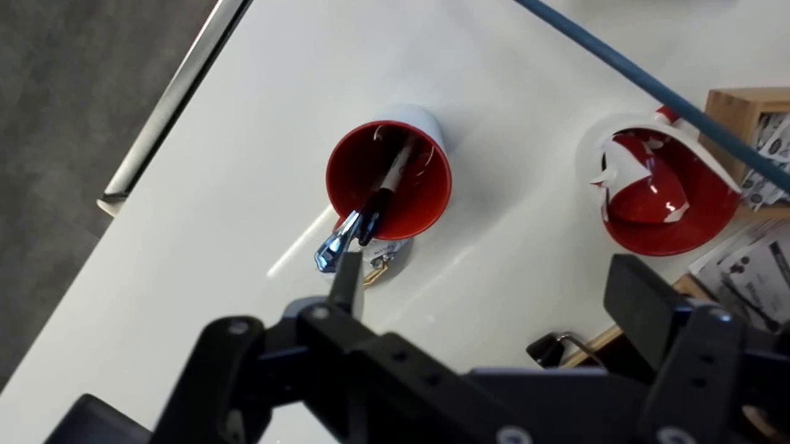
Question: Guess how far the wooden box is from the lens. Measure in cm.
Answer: About 34.6 cm.

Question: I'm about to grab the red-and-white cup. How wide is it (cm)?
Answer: About 13.2 cm.

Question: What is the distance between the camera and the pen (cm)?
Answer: About 35.8 cm.

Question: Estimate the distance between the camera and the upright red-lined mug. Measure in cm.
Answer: About 34.9 cm.

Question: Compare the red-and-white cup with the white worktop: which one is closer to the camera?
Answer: The red-and-white cup.

